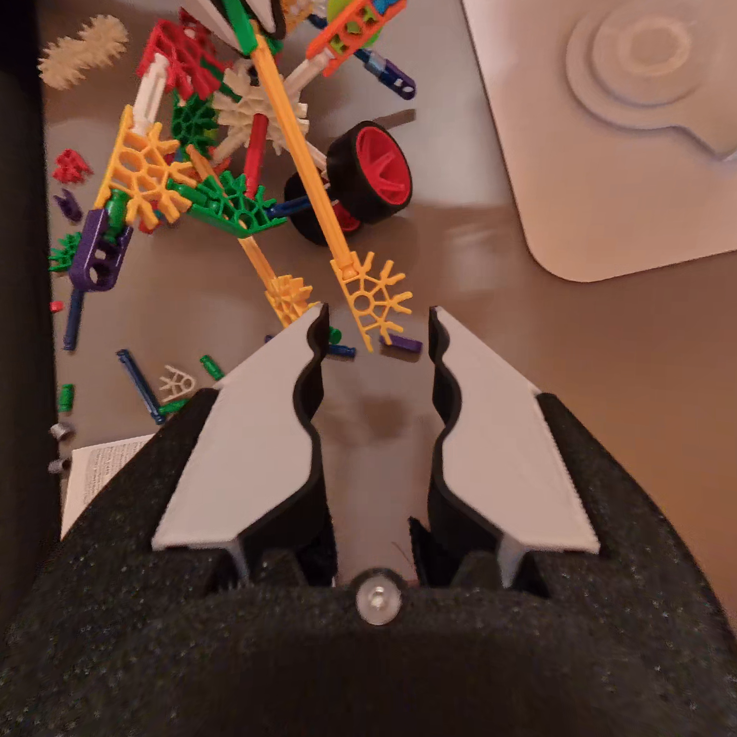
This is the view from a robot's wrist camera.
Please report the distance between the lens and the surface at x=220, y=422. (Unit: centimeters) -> 8.6 cm
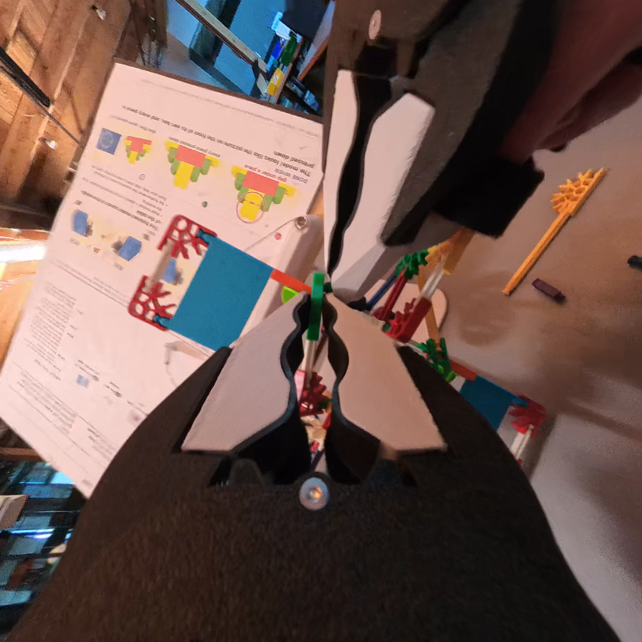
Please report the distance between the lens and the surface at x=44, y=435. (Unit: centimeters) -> 30.6 cm
